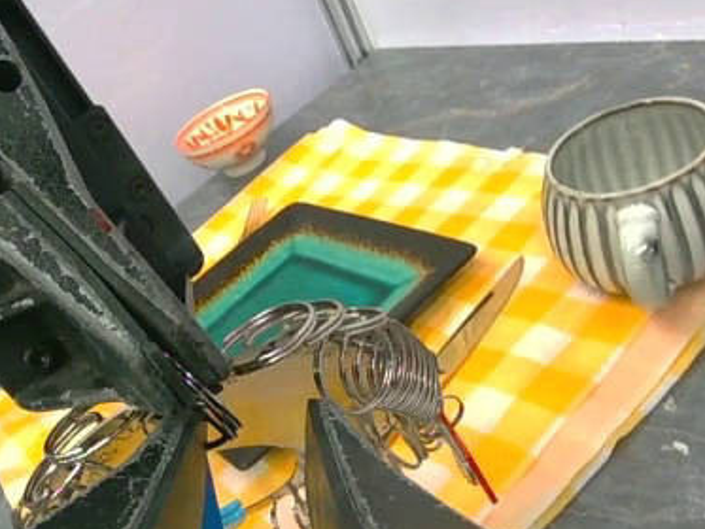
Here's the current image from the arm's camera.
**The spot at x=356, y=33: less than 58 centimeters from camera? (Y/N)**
N.

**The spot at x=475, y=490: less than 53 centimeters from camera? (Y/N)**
Y.

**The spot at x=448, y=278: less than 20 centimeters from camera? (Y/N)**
N.

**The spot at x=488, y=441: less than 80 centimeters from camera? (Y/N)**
Y.

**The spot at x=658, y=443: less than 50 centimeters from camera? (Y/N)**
Y.

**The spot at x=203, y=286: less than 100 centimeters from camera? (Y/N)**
Y.

